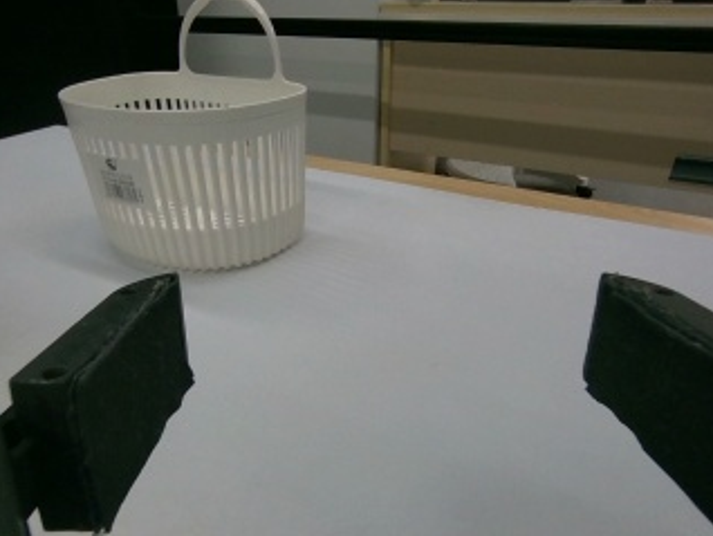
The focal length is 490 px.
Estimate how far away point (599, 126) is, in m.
1.27
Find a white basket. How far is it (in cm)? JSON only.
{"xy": [187, 167], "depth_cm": 26.6}
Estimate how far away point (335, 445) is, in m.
0.19
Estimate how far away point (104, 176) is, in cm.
28.4
